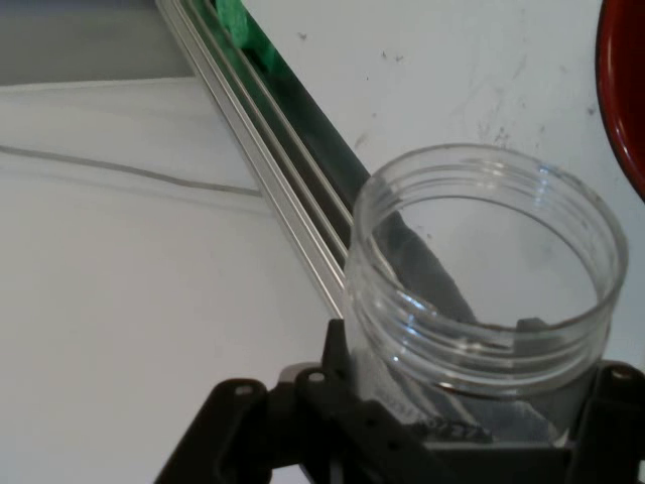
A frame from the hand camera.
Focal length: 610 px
How far is the point at (268, 55) from where the picture was taken? Measure in cm. Digits only.
85.6

What's the distance to the point at (38, 158) from the camera position? Measure in cm. Digits only.
74.1

What's the camera depth reading for the point at (434, 83)? Measure in cm. Digits only.
42.0

